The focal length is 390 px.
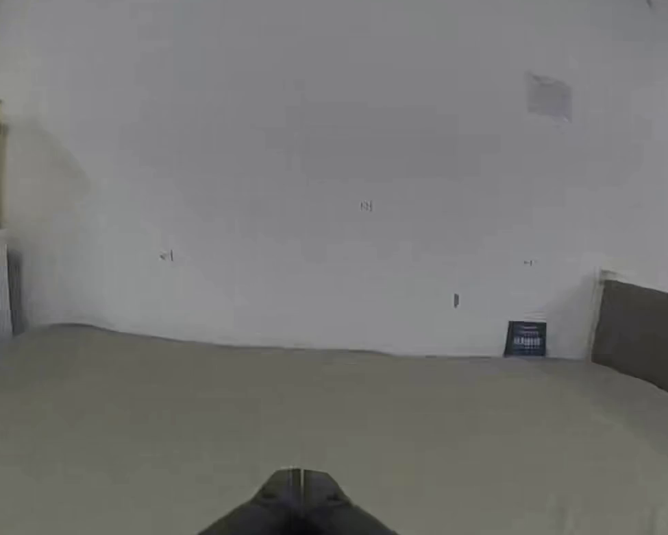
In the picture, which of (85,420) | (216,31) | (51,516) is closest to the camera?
(51,516)

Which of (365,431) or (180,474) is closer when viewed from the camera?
(180,474)

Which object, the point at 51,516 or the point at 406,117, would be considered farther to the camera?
the point at 406,117

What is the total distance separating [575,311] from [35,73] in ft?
7.447

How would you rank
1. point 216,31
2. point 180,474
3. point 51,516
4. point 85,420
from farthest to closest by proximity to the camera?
point 216,31 → point 85,420 → point 180,474 → point 51,516

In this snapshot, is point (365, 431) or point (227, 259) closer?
point (365, 431)

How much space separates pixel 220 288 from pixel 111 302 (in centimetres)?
40.2

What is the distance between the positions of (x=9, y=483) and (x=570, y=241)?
1.696 metres

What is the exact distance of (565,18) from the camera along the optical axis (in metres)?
1.231

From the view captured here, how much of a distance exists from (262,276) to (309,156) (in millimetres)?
410

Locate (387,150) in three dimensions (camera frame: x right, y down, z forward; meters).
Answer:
(0.174, -0.379, 1.225)

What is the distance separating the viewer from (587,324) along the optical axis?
4.342 feet

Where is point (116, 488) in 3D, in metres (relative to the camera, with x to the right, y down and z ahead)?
(-0.293, 0.293, 0.412)

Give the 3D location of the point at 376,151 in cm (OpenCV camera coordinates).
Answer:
(13.9, -37.3, 122.3)

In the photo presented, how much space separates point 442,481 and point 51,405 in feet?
2.378

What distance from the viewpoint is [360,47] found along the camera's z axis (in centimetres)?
118.3

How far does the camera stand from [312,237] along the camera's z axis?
4.035 ft

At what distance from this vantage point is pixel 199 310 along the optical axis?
121.8 cm

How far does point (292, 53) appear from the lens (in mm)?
1167

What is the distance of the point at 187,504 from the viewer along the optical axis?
1.347 ft

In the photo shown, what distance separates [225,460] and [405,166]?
1.024m

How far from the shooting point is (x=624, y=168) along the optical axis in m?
1.305

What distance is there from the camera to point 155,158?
116.4 cm
